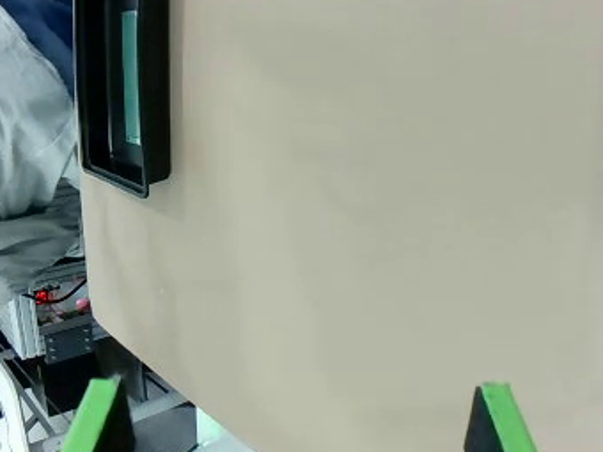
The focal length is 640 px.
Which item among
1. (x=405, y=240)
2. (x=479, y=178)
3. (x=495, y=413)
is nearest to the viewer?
(x=495, y=413)

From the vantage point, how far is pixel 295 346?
433mm

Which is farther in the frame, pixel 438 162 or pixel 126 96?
pixel 126 96

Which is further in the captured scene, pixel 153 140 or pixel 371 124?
pixel 153 140

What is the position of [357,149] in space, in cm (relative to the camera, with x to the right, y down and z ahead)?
(3.2, -4.3, 35.7)

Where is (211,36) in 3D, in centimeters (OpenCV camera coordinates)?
(-6.5, -13.8, 44.2)

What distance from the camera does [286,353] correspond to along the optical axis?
442mm

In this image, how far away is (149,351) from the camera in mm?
618

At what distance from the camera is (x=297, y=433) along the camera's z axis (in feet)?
1.476

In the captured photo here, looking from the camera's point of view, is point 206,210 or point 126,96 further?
point 126,96

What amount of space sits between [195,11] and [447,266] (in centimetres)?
27.1

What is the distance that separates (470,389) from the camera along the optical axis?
324 millimetres

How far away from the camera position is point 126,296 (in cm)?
63.2

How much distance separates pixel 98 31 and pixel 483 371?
1.481ft

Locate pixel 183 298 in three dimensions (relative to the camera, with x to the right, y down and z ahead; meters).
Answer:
(-0.102, 0.063, 0.540)

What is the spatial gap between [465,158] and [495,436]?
0.209 m

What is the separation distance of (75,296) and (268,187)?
174.5cm

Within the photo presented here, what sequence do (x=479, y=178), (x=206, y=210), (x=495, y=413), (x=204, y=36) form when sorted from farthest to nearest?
(x=206, y=210)
(x=204, y=36)
(x=479, y=178)
(x=495, y=413)

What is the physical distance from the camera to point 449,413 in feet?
1.108

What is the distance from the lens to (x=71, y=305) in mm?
1982

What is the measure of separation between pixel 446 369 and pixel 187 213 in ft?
0.851

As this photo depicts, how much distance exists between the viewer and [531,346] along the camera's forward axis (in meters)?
0.293

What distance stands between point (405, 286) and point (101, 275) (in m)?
0.430
